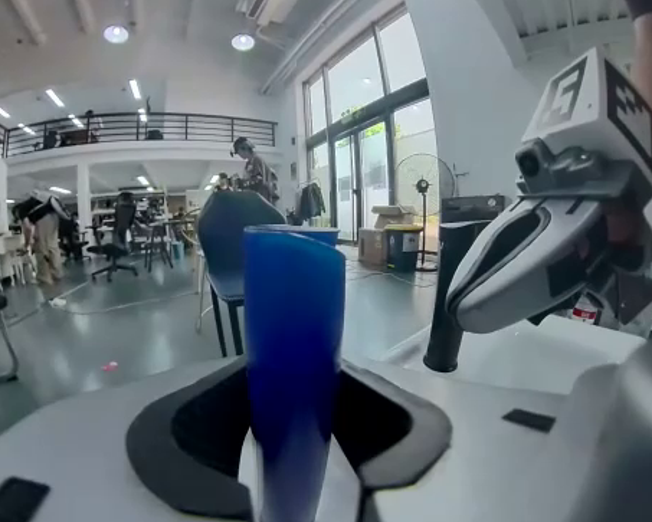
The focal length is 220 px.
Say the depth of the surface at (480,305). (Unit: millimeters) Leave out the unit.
111
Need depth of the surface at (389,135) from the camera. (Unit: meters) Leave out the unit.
3.451
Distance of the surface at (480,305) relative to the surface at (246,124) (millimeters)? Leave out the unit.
6641
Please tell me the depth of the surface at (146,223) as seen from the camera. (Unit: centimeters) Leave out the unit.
403.1
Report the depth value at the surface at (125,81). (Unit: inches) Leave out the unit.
121.1
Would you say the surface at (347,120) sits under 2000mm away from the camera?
Nope.
